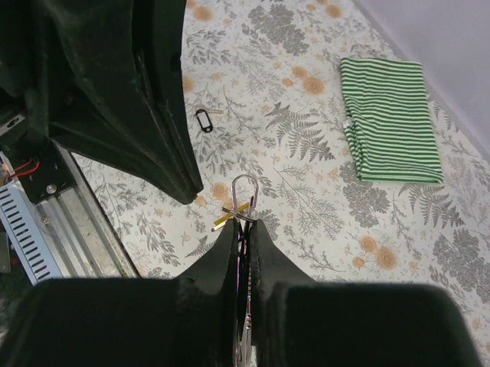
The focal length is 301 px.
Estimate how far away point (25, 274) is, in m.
0.44
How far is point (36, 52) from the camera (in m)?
0.09
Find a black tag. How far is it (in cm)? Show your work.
Position in the image: (204, 120)
Edge pixels: (199, 109), (209, 132)
Span in pixels = √((209 − 199)² + (132 − 109)²) = 25 px
Actual span ≈ 4.7 cm
Depth = focal length × actual span ÷ span in pixels = 301 × 4.7 ÷ 25 = 56.6 cm
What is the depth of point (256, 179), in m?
0.54
